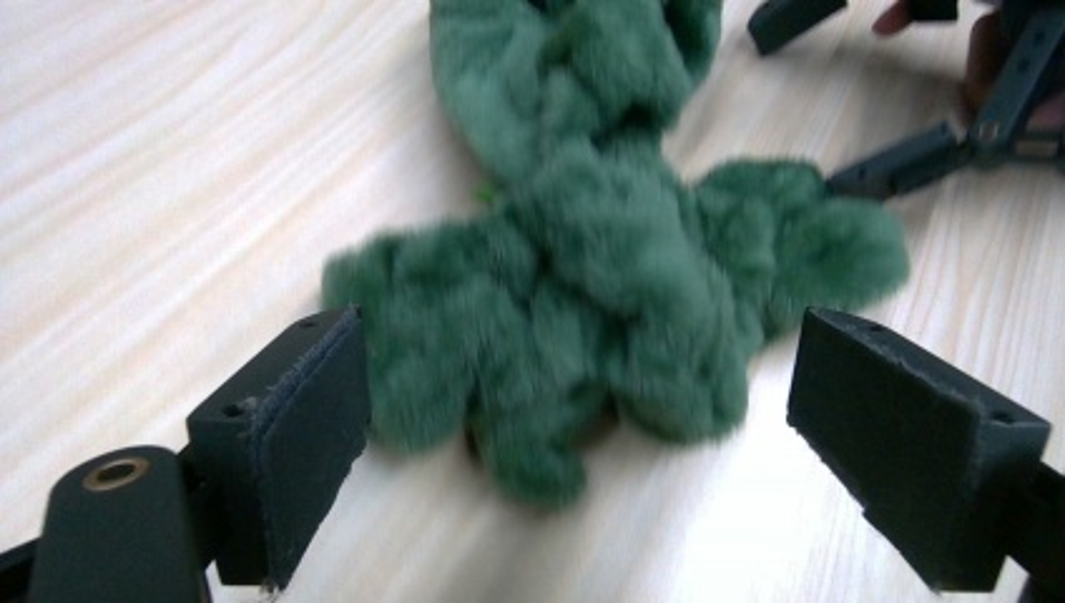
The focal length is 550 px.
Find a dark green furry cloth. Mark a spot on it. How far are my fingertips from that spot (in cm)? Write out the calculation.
Where the fingertips would meet: at (579, 337), depth ≈ 11.4 cm
Dark green furry cloth: at (578, 305), depth ≈ 14.5 cm
Ahead = object depth - fingertip depth = 14.5 - 11.4 = 3.1 cm
Right of the fingertips ≈ 0.3 cm
Down from the fingertips ≈ -0.7 cm
Total distance = √(ahead² + right² + down²) = √(3.1² + 0.3² + (-0.7)²) = 3.2 cm
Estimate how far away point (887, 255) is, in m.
0.168
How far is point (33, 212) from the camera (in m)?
0.182
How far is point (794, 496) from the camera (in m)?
0.159
